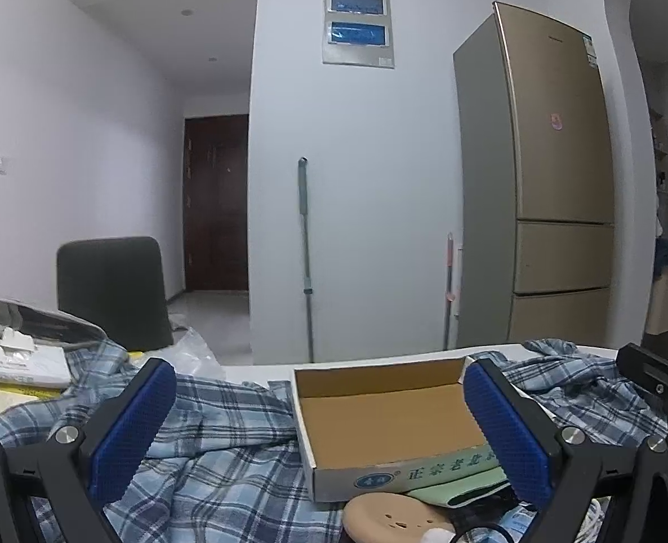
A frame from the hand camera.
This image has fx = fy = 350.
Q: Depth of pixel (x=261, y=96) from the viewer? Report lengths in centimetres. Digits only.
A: 132.2
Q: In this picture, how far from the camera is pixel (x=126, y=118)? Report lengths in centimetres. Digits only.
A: 226.0
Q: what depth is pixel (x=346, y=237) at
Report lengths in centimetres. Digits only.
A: 144.4
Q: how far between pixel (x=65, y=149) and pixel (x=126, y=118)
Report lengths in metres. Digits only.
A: 0.891
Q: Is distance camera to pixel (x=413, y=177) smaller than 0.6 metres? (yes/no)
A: no
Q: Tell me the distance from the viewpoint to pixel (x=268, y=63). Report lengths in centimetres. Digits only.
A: 130.0
